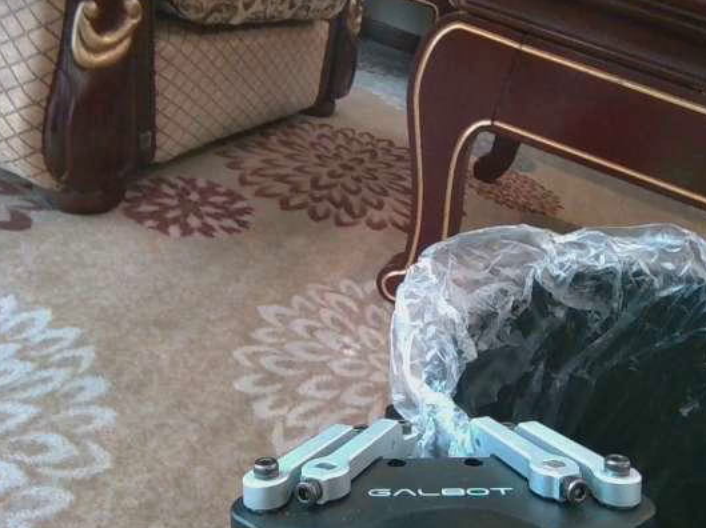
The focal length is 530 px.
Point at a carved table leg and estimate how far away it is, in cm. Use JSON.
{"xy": [451, 104], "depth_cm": 67.1}
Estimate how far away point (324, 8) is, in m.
1.120
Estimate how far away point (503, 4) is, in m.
0.592
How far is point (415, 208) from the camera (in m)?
0.763
